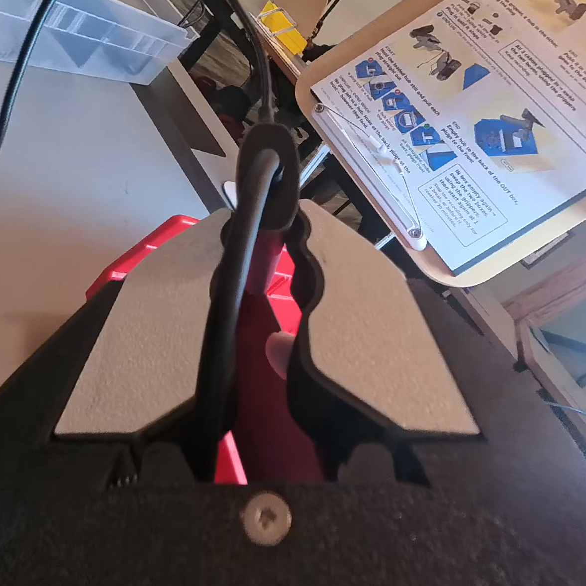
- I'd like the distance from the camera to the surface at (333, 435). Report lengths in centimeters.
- approx. 7.6 centimeters
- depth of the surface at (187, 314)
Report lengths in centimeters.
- approx. 8.5 centimeters
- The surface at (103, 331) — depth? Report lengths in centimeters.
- approx. 8.0 centimeters
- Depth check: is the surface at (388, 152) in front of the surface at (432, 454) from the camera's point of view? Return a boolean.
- false
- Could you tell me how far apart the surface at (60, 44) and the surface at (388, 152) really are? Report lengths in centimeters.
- approx. 36.6 centimeters
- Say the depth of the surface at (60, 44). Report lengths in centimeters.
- approx. 35.0 centimeters
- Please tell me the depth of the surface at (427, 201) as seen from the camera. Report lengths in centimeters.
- approx. 44.5 centimeters
